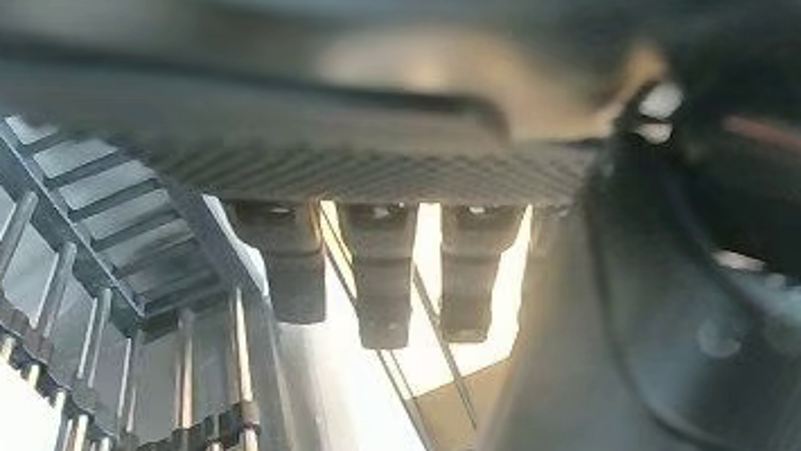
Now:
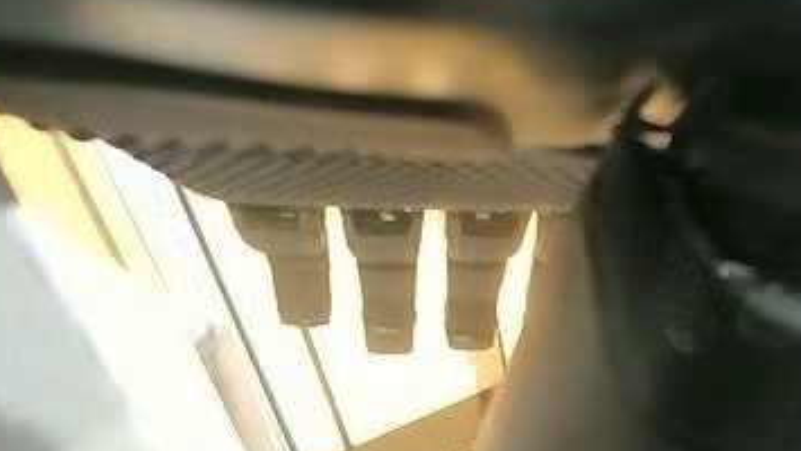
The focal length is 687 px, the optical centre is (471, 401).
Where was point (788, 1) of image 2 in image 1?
on the gripper
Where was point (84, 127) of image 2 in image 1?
on the gripper
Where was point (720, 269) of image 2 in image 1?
on the gripper
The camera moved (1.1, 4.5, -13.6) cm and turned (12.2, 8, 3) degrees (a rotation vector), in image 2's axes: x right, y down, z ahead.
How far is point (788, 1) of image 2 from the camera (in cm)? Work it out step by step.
Match in image 1: it moves with the camera, so can't triangulate
Depth by eye ≈ 4.6 cm
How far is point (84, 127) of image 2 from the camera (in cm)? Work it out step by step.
Match in image 1: it moves with the camera, so can't triangulate
Depth by eye ≈ 6.1 cm
